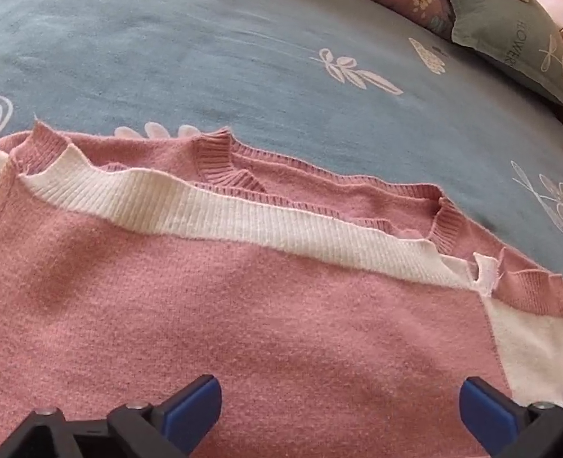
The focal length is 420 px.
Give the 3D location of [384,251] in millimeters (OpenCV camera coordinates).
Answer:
(63, 13, 250)

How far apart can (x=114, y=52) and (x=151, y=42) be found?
0.144 ft

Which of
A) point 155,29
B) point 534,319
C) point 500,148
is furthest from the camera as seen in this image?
point 500,148

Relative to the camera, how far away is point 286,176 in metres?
0.29

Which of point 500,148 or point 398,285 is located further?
point 500,148

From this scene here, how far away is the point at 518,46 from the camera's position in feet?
2.50

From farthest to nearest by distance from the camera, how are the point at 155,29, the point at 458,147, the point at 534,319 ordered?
the point at 458,147 → the point at 155,29 → the point at 534,319

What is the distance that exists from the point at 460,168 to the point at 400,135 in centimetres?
7.8

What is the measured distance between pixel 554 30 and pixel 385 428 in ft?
3.57

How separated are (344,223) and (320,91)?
19.9cm

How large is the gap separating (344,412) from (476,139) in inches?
17.96

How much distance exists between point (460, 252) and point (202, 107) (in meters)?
0.23

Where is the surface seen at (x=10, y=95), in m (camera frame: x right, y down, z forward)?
(-0.192, -0.099, 0.240)

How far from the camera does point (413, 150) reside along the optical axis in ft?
1.32

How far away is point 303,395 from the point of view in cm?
16.8

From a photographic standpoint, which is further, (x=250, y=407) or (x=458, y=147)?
(x=458, y=147)

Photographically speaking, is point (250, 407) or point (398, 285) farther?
point (398, 285)

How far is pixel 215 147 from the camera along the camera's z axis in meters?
0.28

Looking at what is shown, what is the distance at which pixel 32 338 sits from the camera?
0.476 feet

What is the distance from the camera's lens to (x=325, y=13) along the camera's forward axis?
1.954ft

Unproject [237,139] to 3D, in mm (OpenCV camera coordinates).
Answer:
(-33, -65, 303)

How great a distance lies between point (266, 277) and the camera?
0.21 meters

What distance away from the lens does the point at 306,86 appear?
40.1 centimetres
